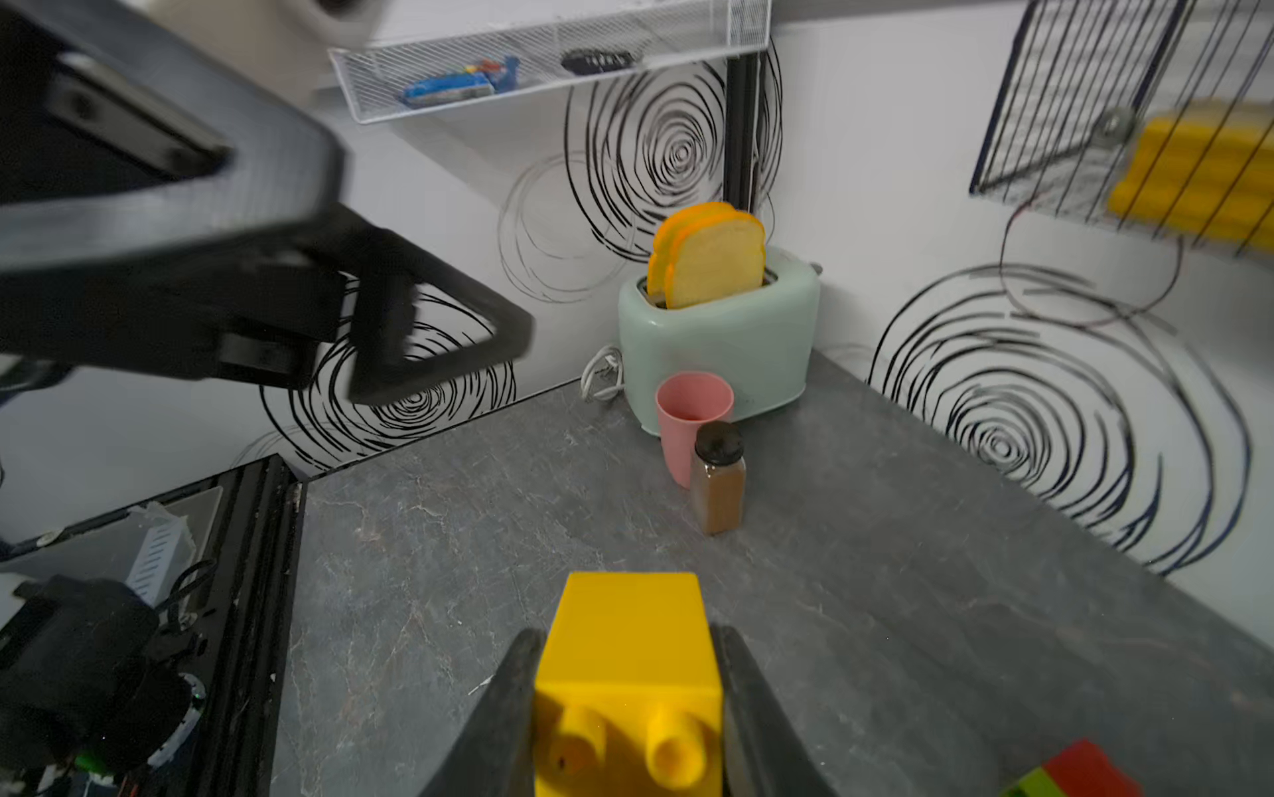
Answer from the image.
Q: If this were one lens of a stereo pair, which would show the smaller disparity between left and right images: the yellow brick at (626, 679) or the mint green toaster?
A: the mint green toaster
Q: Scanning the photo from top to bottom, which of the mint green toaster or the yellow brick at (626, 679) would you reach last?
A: the yellow brick
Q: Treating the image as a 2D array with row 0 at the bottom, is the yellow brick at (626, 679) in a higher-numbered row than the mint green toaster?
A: no
